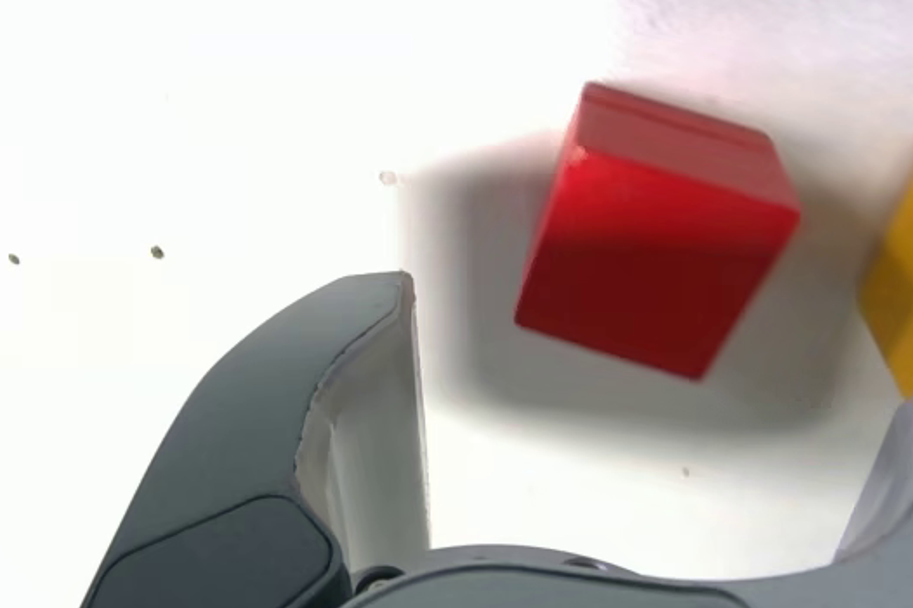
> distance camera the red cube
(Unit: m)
Looks like 0.117 meters.
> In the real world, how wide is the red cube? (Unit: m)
Around 0.040 meters across.
